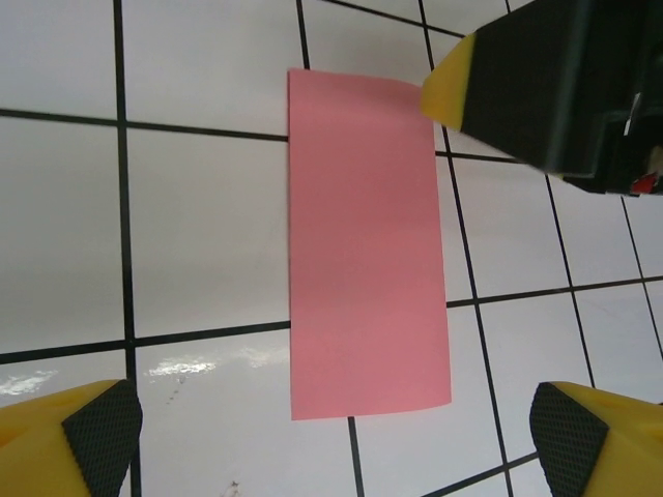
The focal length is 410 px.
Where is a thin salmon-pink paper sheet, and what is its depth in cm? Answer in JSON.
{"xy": [369, 341], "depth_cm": 22.2}
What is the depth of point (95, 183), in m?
0.178
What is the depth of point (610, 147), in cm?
16.6
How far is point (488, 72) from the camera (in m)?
0.144
